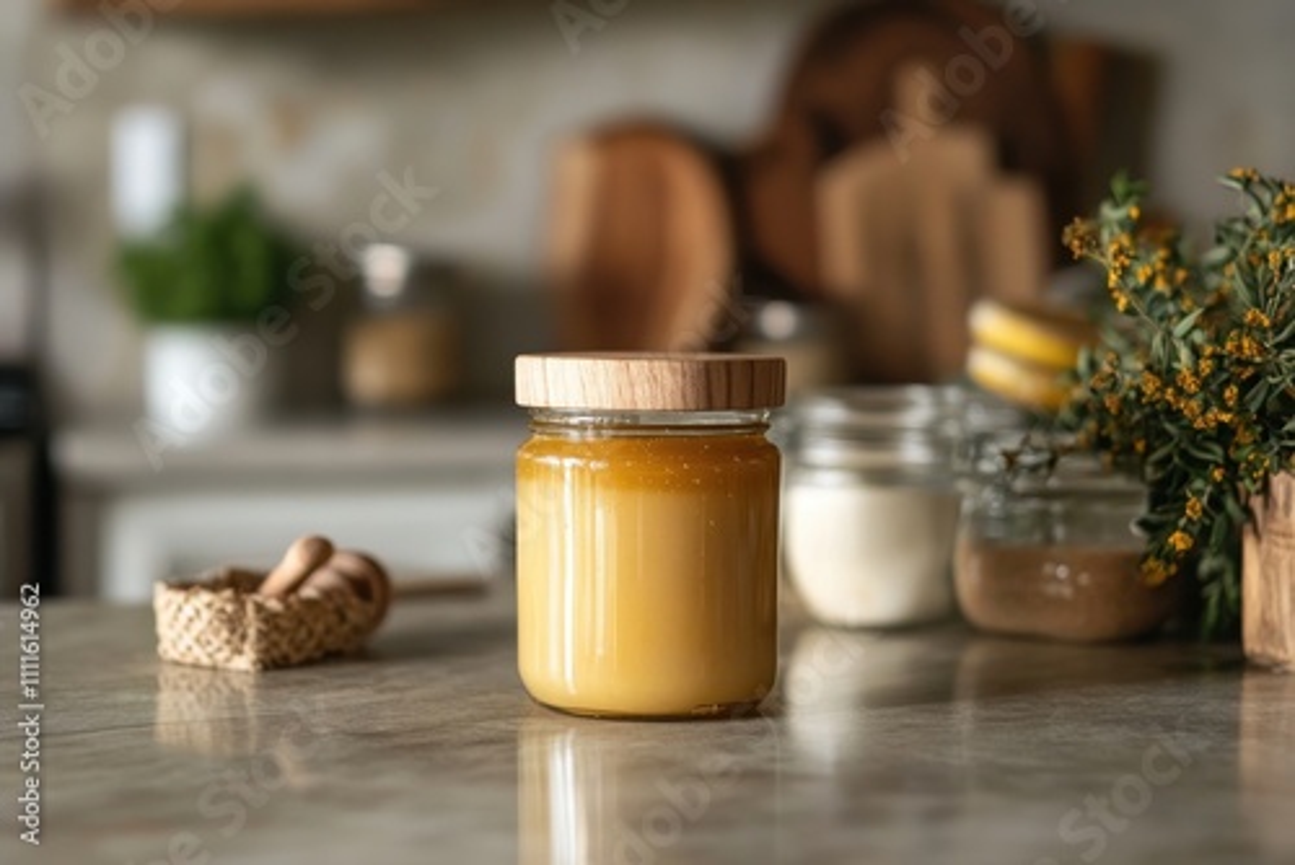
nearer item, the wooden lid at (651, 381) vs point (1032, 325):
the wooden lid at (651, 381)
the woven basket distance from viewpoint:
37.1 inches
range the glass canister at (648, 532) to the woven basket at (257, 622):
6.2 inches
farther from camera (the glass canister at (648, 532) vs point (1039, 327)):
point (1039, 327)
